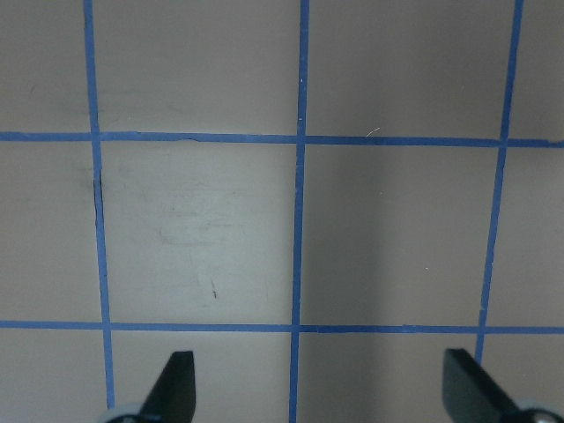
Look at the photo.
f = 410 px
- the spot at column 44, row 147 distance to camera: 48.2 centimeters.
- the spot at column 233, row 208 distance from lens: 49.8 centimeters.
- the spot at column 44, row 147 ↔ the spot at column 27, row 29 distance: 13.3 centimeters.
- the spot at column 27, row 29 range from camera: 45.9 centimeters.
- range to the spot at column 80, row 278: 51.1 centimeters.
- the spot at column 114, row 16 depth from viewpoint: 45.8 centimeters.
- dist the spot at column 233, row 208 to the spot at column 456, row 322: 32.1 centimeters.
